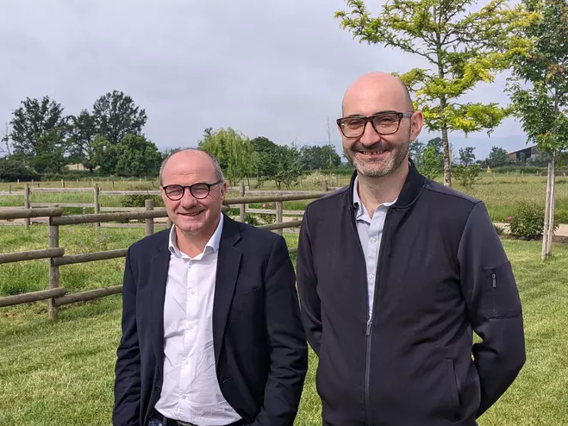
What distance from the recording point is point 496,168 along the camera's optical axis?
69.3 m

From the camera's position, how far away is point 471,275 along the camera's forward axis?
173 centimetres

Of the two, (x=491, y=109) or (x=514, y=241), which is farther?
(x=514, y=241)

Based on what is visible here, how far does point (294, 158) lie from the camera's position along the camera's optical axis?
3561 cm

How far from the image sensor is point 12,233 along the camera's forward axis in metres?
15.0

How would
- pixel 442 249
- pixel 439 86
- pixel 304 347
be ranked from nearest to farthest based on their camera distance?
pixel 442 249 < pixel 304 347 < pixel 439 86

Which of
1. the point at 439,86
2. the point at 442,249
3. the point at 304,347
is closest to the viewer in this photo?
the point at 442,249

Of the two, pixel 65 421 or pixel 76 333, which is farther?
pixel 76 333

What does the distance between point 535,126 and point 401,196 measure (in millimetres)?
10510

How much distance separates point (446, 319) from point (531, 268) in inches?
374

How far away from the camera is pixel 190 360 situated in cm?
196

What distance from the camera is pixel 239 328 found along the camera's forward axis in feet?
6.49

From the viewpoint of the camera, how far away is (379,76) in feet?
6.14

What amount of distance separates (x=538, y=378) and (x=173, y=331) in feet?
13.1

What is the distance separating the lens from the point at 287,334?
6.59ft

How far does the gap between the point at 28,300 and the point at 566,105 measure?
34.4 ft

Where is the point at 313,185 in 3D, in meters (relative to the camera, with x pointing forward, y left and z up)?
(35.03, -1.87, 1.74)

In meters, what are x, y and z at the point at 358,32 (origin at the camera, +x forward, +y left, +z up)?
(8.91, -1.21, 2.94)

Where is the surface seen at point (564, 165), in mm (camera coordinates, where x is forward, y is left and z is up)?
(12088, -6133, 1048)

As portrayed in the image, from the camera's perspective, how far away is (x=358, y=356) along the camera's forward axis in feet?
5.90

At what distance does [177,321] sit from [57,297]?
5257 mm

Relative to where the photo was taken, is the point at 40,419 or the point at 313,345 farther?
the point at 40,419

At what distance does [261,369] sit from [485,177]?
54252 millimetres
